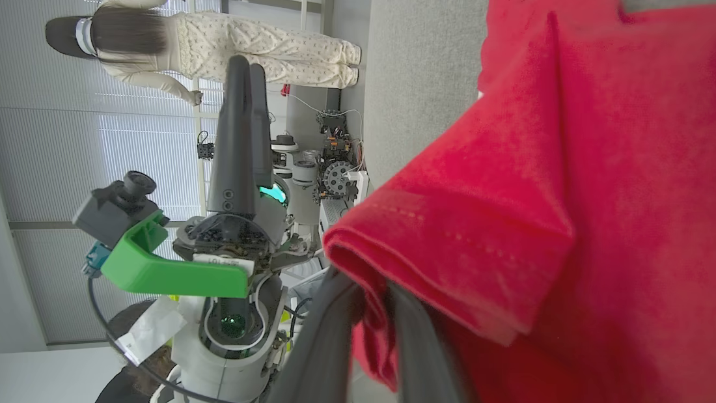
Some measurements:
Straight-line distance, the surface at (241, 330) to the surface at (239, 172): 0.117 m.
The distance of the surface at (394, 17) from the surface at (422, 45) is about 0.081 m.
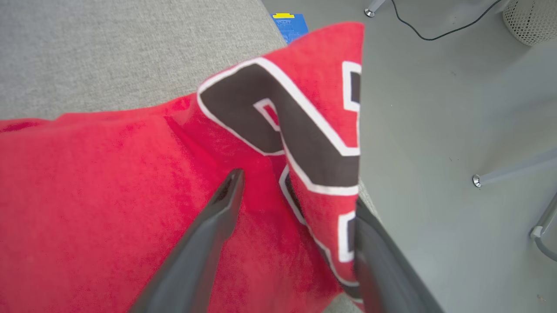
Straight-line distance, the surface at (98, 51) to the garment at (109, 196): 0.101 m.
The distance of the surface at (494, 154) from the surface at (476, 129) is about 0.109 m.
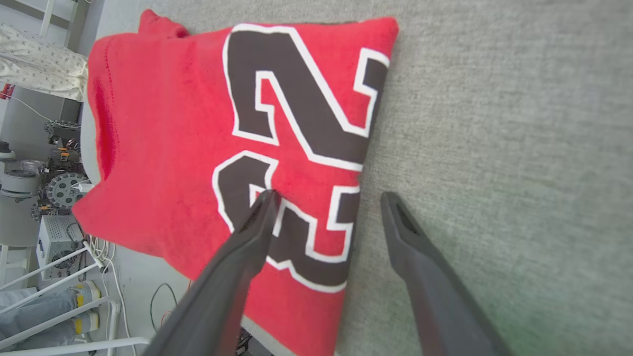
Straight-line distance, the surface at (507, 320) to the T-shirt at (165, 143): 0.176 m.
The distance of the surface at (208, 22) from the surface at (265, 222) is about 0.165 m.
